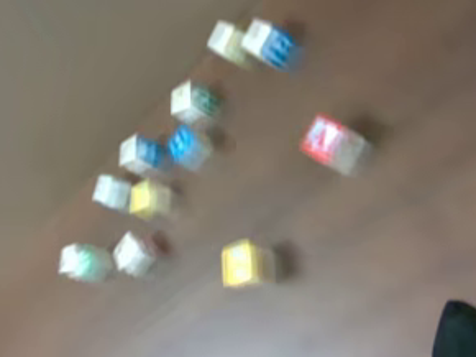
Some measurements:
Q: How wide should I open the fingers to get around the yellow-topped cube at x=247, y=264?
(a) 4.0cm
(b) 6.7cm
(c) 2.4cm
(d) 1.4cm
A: (a) 4.0cm
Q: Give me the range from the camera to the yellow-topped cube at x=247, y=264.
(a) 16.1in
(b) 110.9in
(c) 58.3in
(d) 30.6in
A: (a) 16.1in
